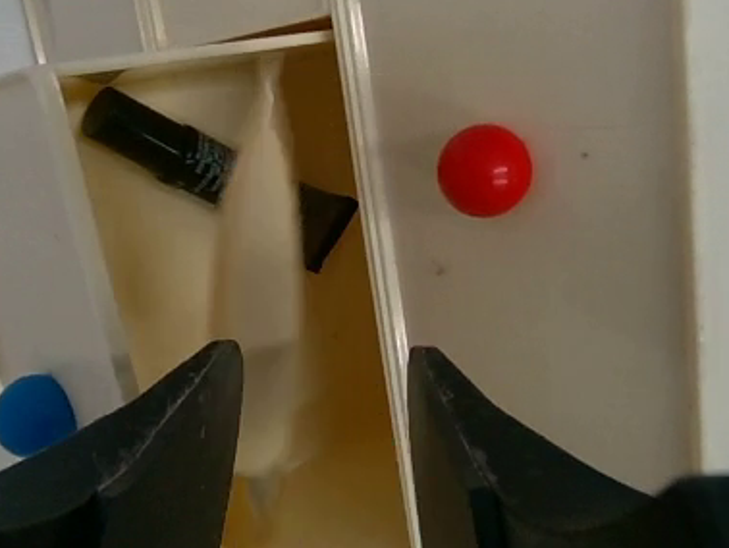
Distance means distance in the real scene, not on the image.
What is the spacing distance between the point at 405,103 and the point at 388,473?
5.13 inches

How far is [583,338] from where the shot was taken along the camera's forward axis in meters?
0.162

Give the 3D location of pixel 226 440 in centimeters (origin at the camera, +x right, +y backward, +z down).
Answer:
(-2.4, -12.8, 2.8)

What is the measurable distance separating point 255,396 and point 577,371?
99mm

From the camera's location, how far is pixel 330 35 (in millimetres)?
186

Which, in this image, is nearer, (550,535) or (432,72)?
(550,535)

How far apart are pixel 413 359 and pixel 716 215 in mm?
68

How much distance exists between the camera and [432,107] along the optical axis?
170 mm

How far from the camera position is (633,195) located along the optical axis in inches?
5.77

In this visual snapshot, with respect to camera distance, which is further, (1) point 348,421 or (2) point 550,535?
(1) point 348,421

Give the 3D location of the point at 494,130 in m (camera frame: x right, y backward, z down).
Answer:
(0.027, -0.156, -0.030)

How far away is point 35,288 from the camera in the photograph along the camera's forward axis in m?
0.160

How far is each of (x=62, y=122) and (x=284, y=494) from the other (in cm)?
15.4

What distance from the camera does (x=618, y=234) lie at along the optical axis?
0.494ft

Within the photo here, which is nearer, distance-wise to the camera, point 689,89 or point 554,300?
point 689,89

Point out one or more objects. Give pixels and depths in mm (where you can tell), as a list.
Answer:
- tan case (261, 282)
- black tube (159, 145): 207 mm

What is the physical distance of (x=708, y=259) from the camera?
0.481 feet

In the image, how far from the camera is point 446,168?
159 mm
